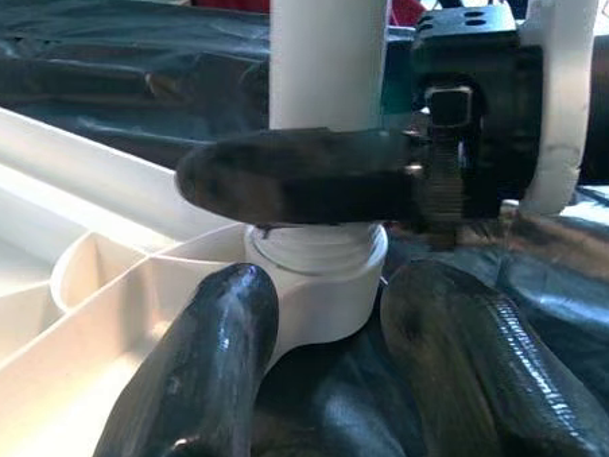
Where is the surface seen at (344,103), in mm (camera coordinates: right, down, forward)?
(12, -39, 171)

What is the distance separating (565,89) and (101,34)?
413 millimetres

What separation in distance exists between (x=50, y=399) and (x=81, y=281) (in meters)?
0.05

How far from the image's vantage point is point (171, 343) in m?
0.07

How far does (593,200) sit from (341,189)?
195 mm

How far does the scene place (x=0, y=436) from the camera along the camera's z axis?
0.14 m

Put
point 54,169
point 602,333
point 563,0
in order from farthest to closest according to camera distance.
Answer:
point 54,169, point 602,333, point 563,0

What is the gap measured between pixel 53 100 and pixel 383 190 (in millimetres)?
280

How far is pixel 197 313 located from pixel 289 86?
0.363ft

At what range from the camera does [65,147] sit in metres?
0.26

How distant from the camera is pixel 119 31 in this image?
1.503 ft

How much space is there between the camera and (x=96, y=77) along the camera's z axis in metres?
0.37

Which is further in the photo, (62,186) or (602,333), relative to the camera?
(62,186)

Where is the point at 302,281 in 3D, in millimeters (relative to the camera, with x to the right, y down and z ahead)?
(-1, 17, 177)

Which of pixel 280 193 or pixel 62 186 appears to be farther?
pixel 62 186

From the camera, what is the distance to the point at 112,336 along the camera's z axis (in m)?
0.17

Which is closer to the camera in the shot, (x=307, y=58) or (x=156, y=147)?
(x=307, y=58)

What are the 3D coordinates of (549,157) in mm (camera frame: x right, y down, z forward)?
(61, -18, 139)

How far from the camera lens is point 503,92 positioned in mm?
138

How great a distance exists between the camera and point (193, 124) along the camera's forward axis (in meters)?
0.33

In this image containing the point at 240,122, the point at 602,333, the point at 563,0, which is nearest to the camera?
the point at 563,0

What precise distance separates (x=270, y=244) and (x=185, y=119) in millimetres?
182

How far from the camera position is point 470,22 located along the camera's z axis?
0.15m
